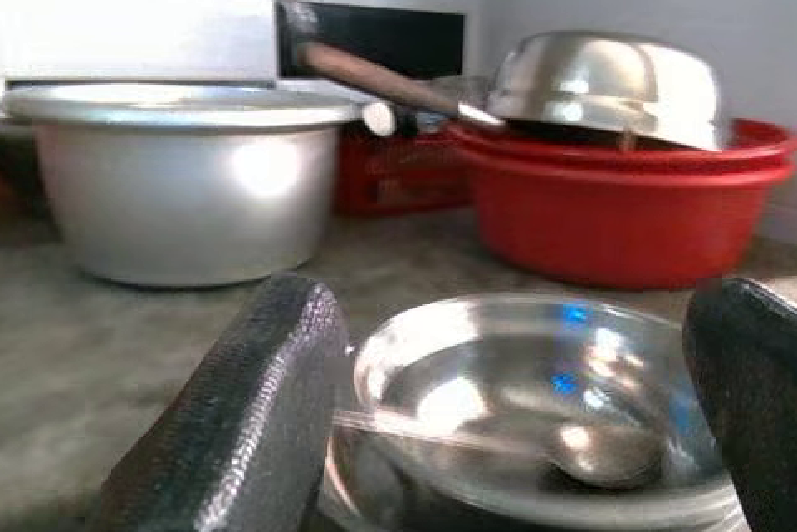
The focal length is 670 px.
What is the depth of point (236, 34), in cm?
77.5
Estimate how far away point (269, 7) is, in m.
0.786
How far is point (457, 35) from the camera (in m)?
0.929
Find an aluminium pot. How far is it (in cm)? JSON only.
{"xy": [181, 185], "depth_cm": 40.7}
